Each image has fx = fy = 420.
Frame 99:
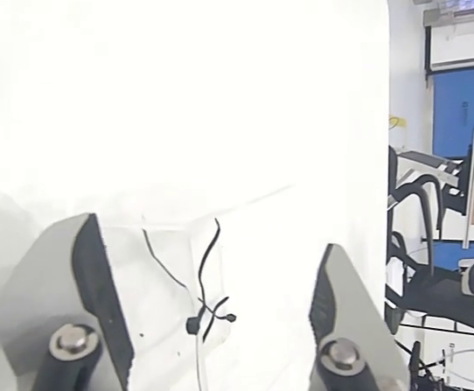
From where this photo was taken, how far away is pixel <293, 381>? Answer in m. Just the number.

0.332

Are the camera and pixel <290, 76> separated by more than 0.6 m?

nope

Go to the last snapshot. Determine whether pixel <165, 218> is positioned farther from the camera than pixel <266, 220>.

nope

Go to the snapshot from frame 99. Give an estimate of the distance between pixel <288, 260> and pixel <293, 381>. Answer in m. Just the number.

0.104

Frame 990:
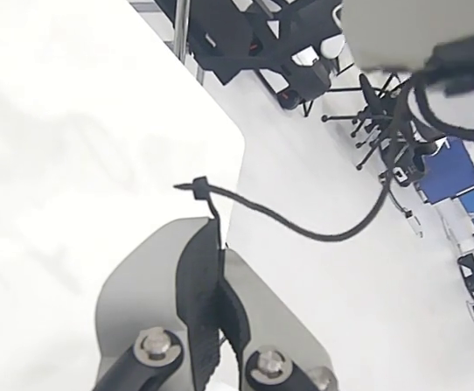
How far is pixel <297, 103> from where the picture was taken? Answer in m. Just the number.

2.977

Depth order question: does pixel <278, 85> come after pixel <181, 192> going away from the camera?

yep

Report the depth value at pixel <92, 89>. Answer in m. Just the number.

0.477

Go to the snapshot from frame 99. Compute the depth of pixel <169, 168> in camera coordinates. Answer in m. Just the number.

0.195

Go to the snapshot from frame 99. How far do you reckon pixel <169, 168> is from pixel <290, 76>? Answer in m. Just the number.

0.166

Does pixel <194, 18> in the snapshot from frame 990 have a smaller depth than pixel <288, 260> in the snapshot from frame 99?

nope

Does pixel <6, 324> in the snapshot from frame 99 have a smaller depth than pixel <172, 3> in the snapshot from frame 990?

yep

